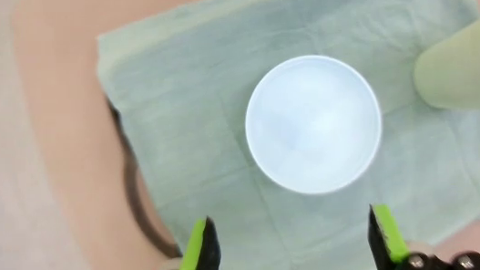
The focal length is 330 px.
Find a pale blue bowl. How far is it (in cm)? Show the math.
Location: (312, 123)
Endpoints: (313, 55), (313, 194)
Apparent size = 194 − 55 = 139 px
True size ≈ 12.2 cm
Depth = focal length × true size ÷ apparent size = 330 × 12.2 ÷ 139 = 29.0 cm
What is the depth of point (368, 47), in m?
0.336
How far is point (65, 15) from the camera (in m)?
0.299
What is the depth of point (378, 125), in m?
0.284
